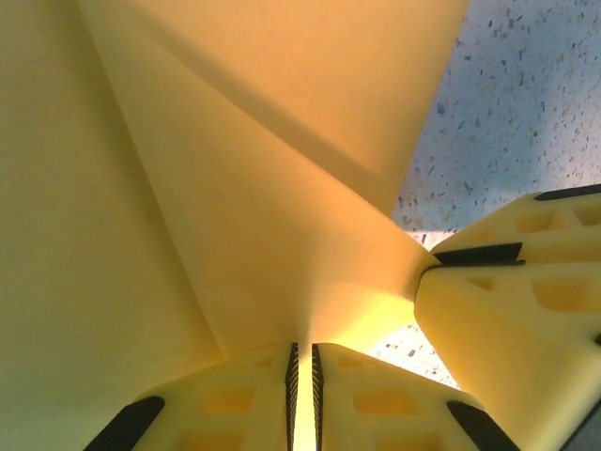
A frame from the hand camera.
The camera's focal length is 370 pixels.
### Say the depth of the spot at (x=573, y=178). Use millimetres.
180

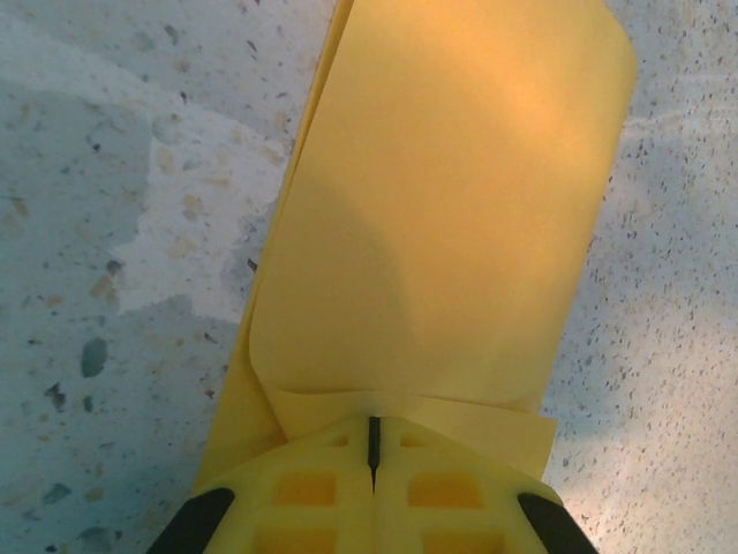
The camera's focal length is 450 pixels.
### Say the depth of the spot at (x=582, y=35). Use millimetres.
113

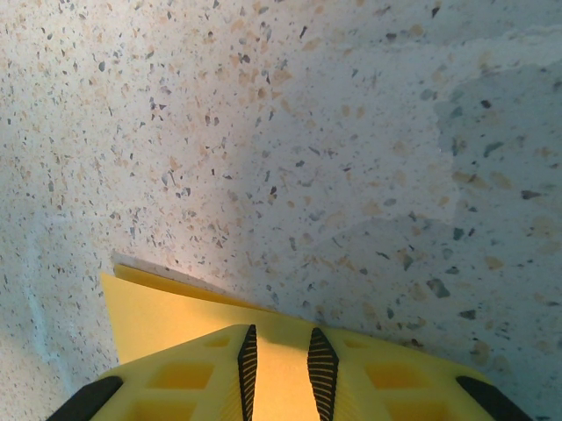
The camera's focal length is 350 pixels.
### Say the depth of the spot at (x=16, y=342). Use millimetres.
202

